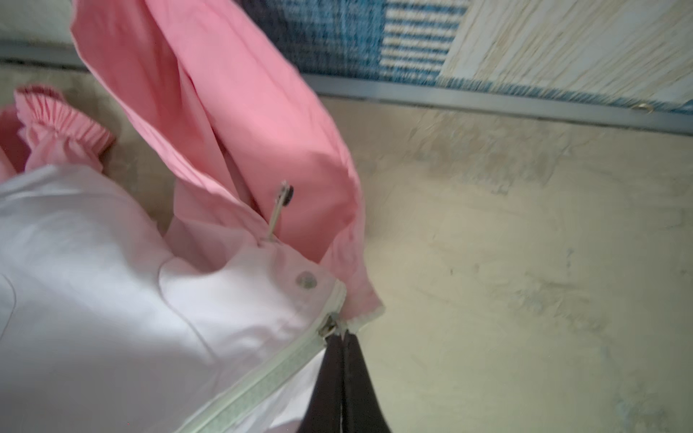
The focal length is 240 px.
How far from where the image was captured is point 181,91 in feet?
0.754

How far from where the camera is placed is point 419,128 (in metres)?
0.268

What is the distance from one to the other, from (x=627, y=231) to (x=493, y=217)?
128mm

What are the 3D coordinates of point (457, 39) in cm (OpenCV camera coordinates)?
(11.3, -16.1, 24.0)

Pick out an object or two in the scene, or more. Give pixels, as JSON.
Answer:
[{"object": "silver snap", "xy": [305, 279]}]

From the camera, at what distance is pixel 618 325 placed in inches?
8.96

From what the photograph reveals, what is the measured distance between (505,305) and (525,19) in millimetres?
242

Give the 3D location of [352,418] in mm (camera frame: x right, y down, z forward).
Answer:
(2, 46, 59)

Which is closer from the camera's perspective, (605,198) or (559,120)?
(605,198)

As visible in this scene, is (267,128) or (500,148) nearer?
(267,128)

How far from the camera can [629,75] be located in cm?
24.2

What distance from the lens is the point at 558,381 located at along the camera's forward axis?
8.76 inches

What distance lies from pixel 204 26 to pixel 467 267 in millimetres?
311

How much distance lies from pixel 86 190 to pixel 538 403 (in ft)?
1.418

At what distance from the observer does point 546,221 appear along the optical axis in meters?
0.246

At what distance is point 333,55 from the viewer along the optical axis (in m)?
0.281

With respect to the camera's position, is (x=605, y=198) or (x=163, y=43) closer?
(x=163, y=43)

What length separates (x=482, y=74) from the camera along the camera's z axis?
0.894 feet
